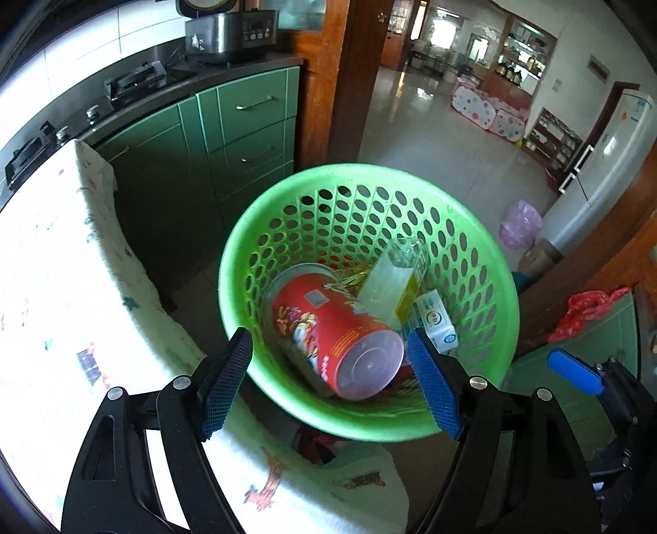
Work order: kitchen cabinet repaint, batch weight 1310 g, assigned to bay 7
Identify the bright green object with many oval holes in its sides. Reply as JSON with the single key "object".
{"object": "basket"}
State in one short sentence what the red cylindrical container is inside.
The red cylindrical container is inside the green basket.
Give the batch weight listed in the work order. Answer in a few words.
1310 g
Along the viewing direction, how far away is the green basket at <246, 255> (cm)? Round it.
about 20 centimetres
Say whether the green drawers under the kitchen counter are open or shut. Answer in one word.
Shut
